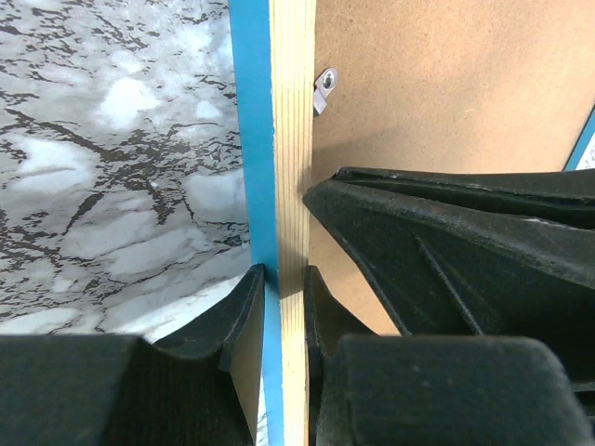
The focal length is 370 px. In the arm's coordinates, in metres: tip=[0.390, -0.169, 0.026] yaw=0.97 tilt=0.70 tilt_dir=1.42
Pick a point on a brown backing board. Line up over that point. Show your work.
Brown backing board: pixel (453, 85)
Going straight down, the gripper lands at: (284, 273)
Offset right in the image ≈ 0.098 m
Offset up in the image ≈ 0.061 m
Image right, in the arm's axes = (cos(yaw), sin(yaw)) = (cos(0.97), sin(0.97)) = (0.565, 0.825)
Image up, in the arm's axes = (-sin(yaw), cos(yaw)) = (-0.825, 0.565)
Move = offset right × image right + offset up × image up = 0.098 × (0.565, 0.825) + 0.061 × (-0.825, 0.565) = (0.005, 0.115) m
New position = tip + move = (0.390, -0.169) + (0.005, 0.115) = (0.395, -0.054) m
Distance to move = √(0.005² + 0.115²) = 0.115 m
Lined up before moving (within 0.02 m)? 0.115 ≥ 0.02, so no
